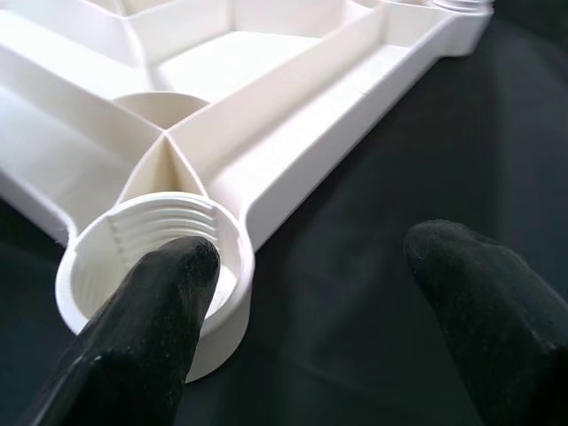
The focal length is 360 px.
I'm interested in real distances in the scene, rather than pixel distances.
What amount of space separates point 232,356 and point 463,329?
90 mm

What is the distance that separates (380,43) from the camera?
1.043 ft

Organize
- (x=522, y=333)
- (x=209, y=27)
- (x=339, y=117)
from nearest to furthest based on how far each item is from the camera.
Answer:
1. (x=522, y=333)
2. (x=339, y=117)
3. (x=209, y=27)

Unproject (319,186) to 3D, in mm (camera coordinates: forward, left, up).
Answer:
(209, -20, 12)

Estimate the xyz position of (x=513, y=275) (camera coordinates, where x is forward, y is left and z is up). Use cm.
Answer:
(6.6, -4.3, -1.3)

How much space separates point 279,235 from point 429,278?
104 mm

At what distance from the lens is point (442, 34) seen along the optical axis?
29.0cm

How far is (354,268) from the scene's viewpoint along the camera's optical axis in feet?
0.560

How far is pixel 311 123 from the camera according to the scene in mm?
238

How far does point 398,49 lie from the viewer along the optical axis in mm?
318

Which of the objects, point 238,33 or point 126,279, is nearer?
point 126,279

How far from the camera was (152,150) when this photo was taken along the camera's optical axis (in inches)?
6.30

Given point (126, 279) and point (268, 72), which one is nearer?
point (126, 279)

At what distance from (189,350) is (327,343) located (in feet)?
0.258

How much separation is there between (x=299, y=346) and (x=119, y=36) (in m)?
0.257

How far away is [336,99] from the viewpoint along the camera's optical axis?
0.259 metres

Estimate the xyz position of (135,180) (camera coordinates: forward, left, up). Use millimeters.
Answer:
(151, 63, 11)

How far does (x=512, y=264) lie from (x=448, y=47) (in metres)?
0.305

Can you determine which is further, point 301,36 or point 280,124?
point 301,36

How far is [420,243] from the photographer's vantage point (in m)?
0.093

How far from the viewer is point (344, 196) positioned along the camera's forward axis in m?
0.207

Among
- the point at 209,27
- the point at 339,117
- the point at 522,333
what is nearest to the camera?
the point at 522,333

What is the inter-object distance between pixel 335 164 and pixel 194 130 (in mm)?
84
